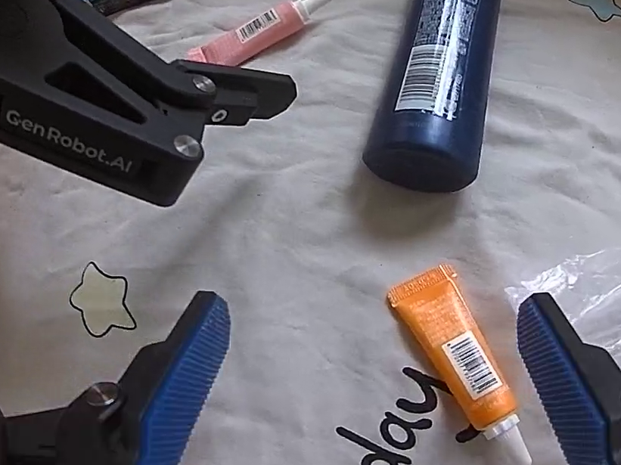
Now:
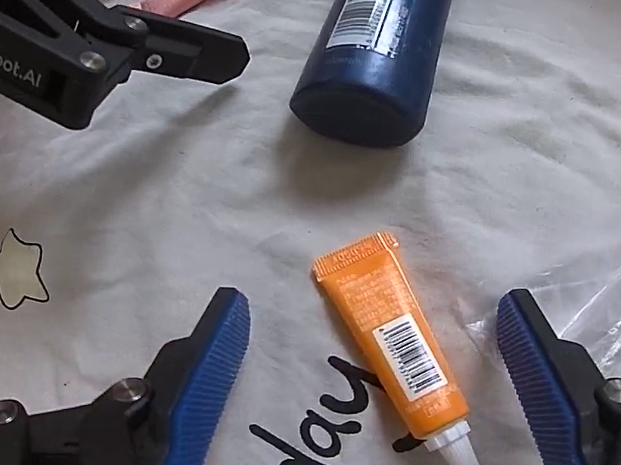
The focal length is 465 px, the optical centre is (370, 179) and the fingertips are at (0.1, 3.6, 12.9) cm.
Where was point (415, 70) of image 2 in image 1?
[469, 129]
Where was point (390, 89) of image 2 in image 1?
[451, 148]
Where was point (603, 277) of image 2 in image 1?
out of view
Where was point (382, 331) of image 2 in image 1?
[449, 346]
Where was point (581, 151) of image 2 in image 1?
[601, 193]
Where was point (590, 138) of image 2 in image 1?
[608, 181]
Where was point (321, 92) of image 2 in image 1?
[393, 151]
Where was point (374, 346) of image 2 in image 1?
[443, 358]
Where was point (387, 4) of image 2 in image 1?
[444, 71]
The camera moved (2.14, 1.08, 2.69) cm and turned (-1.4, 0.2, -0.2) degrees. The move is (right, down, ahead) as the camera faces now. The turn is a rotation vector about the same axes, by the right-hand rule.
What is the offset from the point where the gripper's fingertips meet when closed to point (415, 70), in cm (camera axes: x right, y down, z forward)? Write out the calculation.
Same point in image 1: (469, 129)
Lens distortion: small
With the camera's turn undone = (469, 129) rotated by (1.4, -0.2, 0.2) degrees = (468, 118)
Parallax in x = 468 - 415 = 53 px
Pixels from centre = 468 - 370 = 98 px
Depth = (focal length * move right - pixels from centre * move ahead) / parallax = (465 * 2.14 - 98 * 2.69) / 53 = (995.1 - 263.62) / 53 = 731.48 / 53 = 13.8 cm
Right of the camera = (x - centre x) * depth / focal length = (415 - 370) * 13.8 / 465 = 1.3 cm
Down from the camera = (y - centre y) * depth / focal length = (70 - 179) * 13.8 / 465 = -3.2 cm
Offset = (right, down, depth) - fingertips = (1.3, -3.2, 13.8) - (0.1, 3.6, 12.9) = (1.2, -6.8, 0.9) cm
If I closed now, would that point be between the fingertips? no
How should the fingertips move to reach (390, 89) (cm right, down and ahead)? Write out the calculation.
Same point in image 1: (451, 148)
Lens distortion: small
With the camera's turn undone = (451, 148) rotated by (1.4, -0.2, 0.2) degrees = (450, 137)
Parallax in x = 450 - 390 = 60 px
Pixels from centre = 450 - 370 = 80 px
Depth = (focal length * move right - pixels from centre * move ahead) / parallax = (465 * 2.14 - 80 * 2.69) / 60 = (995.1 - 215.2) / 60 = 779.9 / 60 = 13.0 cm
Right of the camera = (x - centre x) * depth / focal length = (390 - 370) * 13.0 / 465 = 0.6 cm
Down from the camera = (y - centre y) * depth / focal length = (89 - 179) * 13.0 / 465 = -2.5 cm
Offset = (right, down, depth) - fingertips = (0.6, -2.5, 13.0) - (0.1, 3.6, 12.9) = (0.5, -6.1, 0.1) cm
If I closed now, would that point be between the fingertips? no
